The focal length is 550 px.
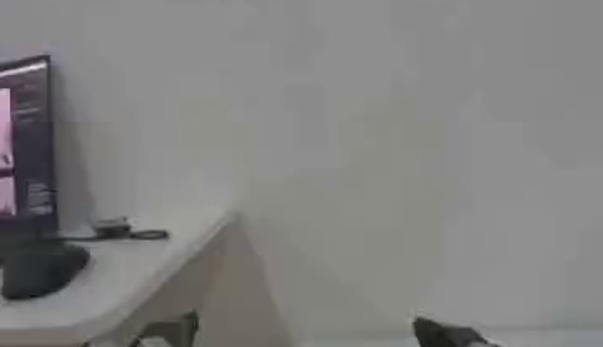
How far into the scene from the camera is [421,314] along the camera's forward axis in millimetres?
721

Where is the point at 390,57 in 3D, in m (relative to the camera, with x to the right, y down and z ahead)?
(0.107, -0.140, 0.679)

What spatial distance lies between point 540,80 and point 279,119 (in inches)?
12.40

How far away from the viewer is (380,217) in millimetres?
712

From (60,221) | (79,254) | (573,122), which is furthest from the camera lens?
(60,221)

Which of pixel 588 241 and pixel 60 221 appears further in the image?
pixel 60 221

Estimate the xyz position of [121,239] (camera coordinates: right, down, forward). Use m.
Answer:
(-0.217, 0.079, 0.653)

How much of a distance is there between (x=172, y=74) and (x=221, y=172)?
0.15 metres

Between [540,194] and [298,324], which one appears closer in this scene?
[540,194]

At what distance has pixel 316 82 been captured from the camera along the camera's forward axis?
2.302ft

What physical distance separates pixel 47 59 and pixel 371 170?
1.553 feet

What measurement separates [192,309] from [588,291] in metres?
0.52

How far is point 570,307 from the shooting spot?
0.68 metres

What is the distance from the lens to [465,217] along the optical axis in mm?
692

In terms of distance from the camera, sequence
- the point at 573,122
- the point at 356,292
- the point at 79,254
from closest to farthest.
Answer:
the point at 79,254 < the point at 573,122 < the point at 356,292

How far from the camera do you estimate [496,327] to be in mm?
703

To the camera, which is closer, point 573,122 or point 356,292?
point 573,122

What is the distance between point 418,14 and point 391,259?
30.6 centimetres

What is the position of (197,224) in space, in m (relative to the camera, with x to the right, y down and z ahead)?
(-0.128, 0.063, 0.675)

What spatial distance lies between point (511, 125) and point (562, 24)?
124 mm

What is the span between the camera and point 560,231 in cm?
67.3

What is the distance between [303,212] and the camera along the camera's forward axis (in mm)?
731

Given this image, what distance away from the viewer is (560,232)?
673 mm
